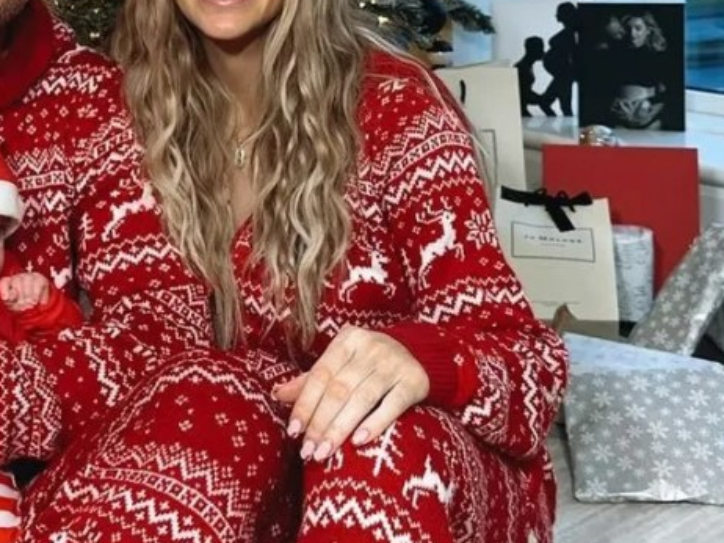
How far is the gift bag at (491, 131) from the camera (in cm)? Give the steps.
Edge pixels: (469, 64), (523, 189)
Real size ≈ 25.9 cm
Size in the image = √((523 − 469)² + (189 − 64)²) = 136 px
Focal length ≈ 1600 px
Depth = focal length × real size / size in the image = 1600 × 25.9 / 136 = 304.7 cm
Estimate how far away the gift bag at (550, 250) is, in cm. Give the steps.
Edge pixels: (593, 199), (592, 323)
Real size ≈ 22.3 cm
Size in the image = √((593 − 592)² + (323 − 199)²) = 124 px
Depth = focal length × real size / size in the image = 1600 × 22.3 / 124 = 287.7 cm
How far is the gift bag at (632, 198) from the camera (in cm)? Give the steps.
Edge pixels: (540, 185), (701, 185)
Real size ≈ 30.3 cm
Size in the image = 701 − 540 = 161 px
Depth = focal length × real size / size in the image = 1600 × 30.3 / 161 = 301.1 cm
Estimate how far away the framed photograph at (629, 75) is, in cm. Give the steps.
Edge pixels: (632, 0), (632, 132)
Real size ≈ 27.4 cm
Size in the image = 132 − 0 = 132 px
Depth = focal length × real size / size in the image = 1600 × 27.4 / 132 = 332.1 cm
